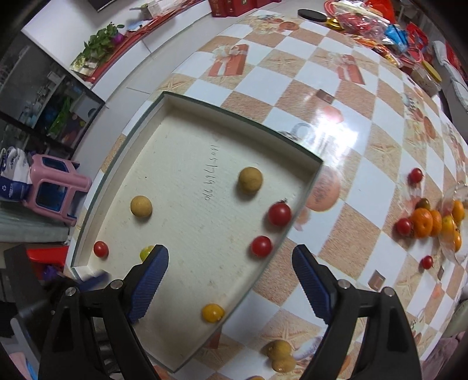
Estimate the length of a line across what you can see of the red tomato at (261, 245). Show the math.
Physical size ≈ 2.1 cm
Edges: (253, 255), (269, 238)
Size in pixels = √((269 − 253)² + (255 − 238)²) = 23 px
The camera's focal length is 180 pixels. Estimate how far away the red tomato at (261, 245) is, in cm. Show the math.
Distance = focal length × physical size / size in pixels = 180 × 2.1 / 23 = 16.4 cm
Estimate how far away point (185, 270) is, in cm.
18.0
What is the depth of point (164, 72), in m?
1.010
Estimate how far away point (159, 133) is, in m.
0.217
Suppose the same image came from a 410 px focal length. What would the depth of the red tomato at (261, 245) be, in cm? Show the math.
Distance = focal length × physical size / size in pixels = 410 × 2.1 / 23 = 37.4 cm
